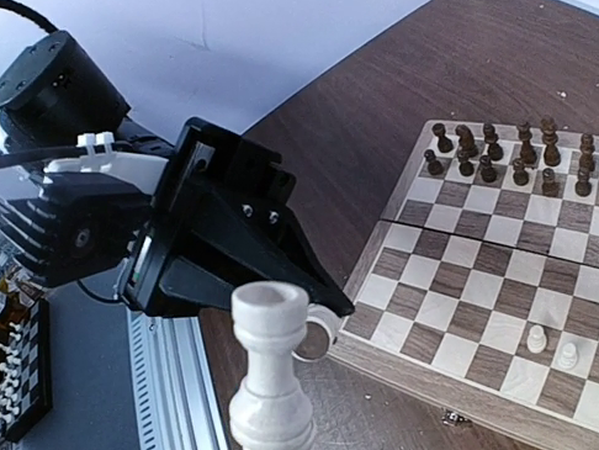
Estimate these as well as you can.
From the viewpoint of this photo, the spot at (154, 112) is 69 centimeters away.
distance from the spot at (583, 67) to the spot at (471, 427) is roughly 43 centimeters
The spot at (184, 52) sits 64 centimeters from the camera.
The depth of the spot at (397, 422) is 32 centimeters.
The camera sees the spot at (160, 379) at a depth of 48 centimeters.
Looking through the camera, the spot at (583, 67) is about 41 centimeters away.
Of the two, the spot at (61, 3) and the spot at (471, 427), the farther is the spot at (61, 3).
